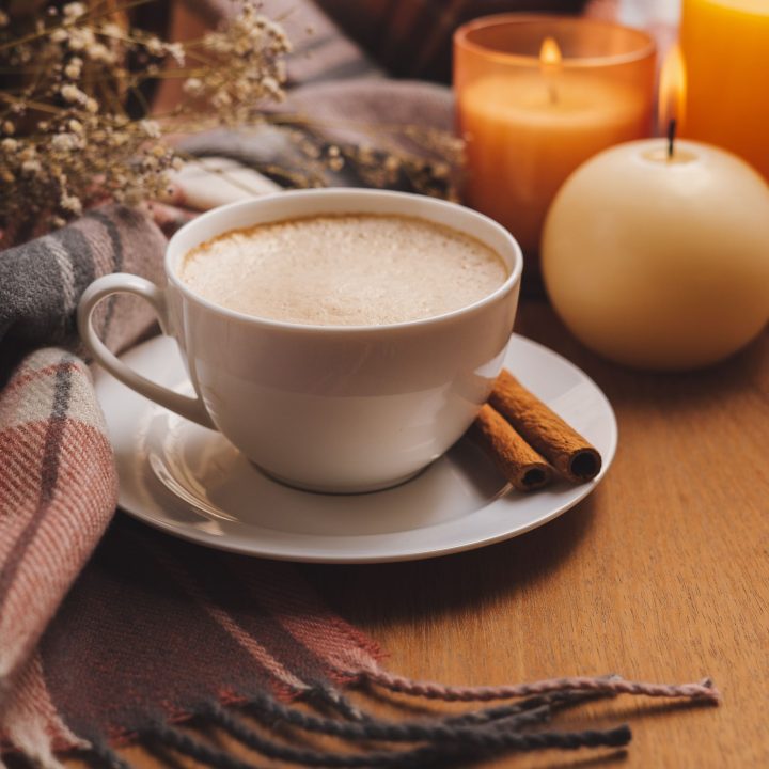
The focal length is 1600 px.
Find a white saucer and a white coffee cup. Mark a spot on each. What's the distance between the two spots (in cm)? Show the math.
White saucer: pixel (330, 523), depth ~ 45.8 cm
White coffee cup: pixel (325, 369), depth ~ 43.2 cm
Offset across the image ~ 4.4 cm
Depth offset = 45.8 - 43.2 = 2.6 cm
Total distance = sqrt(offset across the image**2 + depth offset**2) = sqrt(4.4**2 + 2.6**2) = 5.1 cm
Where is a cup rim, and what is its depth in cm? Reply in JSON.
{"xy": [341, 328], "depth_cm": 42.6}
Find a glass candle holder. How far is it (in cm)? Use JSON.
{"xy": [544, 108], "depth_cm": 61.8}
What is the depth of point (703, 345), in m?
0.548
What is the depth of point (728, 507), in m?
0.487
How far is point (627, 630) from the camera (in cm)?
43.5
